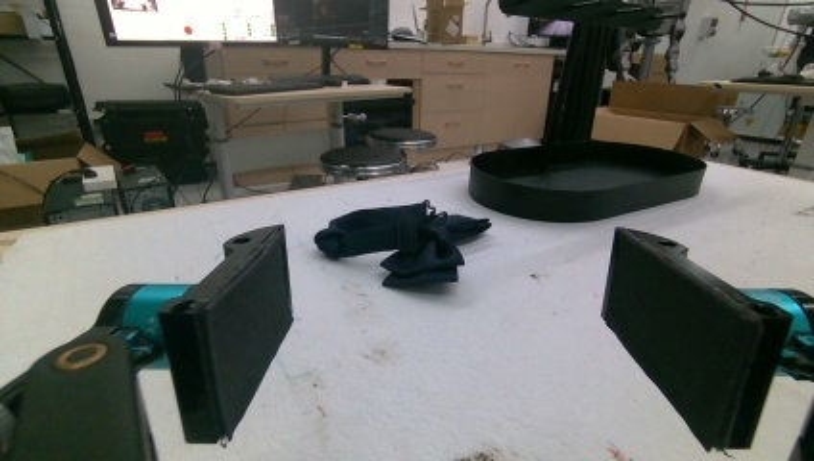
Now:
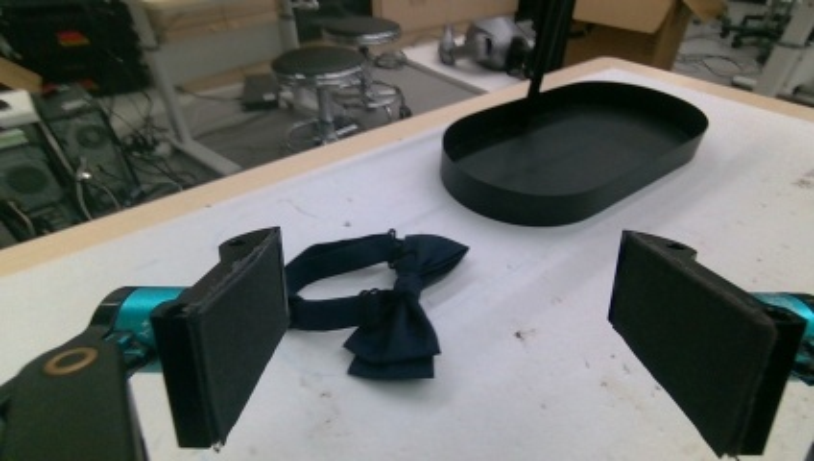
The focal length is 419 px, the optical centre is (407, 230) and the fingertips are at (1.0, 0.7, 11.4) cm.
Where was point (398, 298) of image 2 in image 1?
[429, 238]
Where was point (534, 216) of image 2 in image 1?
[549, 211]
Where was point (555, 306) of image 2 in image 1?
[567, 263]
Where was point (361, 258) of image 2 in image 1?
[399, 219]
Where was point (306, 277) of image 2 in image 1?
[351, 228]
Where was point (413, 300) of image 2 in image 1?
[442, 237]
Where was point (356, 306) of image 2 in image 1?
[395, 233]
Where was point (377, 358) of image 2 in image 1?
[409, 270]
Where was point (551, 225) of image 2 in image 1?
[565, 222]
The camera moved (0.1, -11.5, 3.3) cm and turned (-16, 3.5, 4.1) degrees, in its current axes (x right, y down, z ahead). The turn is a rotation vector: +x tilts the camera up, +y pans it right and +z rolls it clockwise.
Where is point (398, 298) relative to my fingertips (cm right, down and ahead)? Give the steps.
In image 1: (429, 238)
Lens distortion: small
With the camera's turn undone = (429, 238) rotated by (16, -3.5, -4.1) degrees = (400, 118)
Disparity in y = 118 - 298 = -180 px
Pixels from centre = 118 - 230 = -112 px
Depth = (focal length * move down - pixels from centre * move ahead) / disparity = (419 * (-11.5) - (-112) * 3.3) / (-180) = (-4818.5 - (-369.6)) / (-180) = -4448.9 / (-180) = 24.7 cm
Right of the camera = (x - centre x) * depth / focal length = (398 - 407) * 24.7 / 419 = -0.5 cm
Down from the camera = (y - centre y) * depth / focal length = (298 - 230) * 24.7 / 419 = 4.0 cm
Offset = (right, down, depth) - fingertips = (-0.5, 4.0, 24.7) - (1.0, 0.7, 11.4) = (-1.5, 3.3, 13.3) cm
Is that point where the fingertips would close? no
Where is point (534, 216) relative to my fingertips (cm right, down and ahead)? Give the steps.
In image 1: (549, 211)
Lens distortion: small
With the camera's turn undone = (549, 211) rotated by (16, -3.5, -4.1) degrees = (522, 81)
Disparity in y = 81 - 216 = -135 px
Pixels from centre = 81 - 230 = -149 px
Depth = (focal length * move down - pixels from centre * move ahead) / disparity = (419 * (-11.5) - (-149) * 3.3) / (-135) = (-4818.5 - (-491.7)) / (-135) = -4326.8 / (-135) = 32.1 cm
Right of the camera = (x - centre x) * depth / focal length = (534 - 407) * 32.1 / 419 = 9.7 cm
Down from the camera = (y - centre y) * depth / focal length = (216 - 230) * 32.1 / 419 = -1.1 cm
Offset = (right, down, depth) - fingertips = (9.7, -1.1, 32.1) - (1.0, 0.7, 11.4) = (8.7, -1.8, 20.7) cm
Is that point where the fingertips would close? no
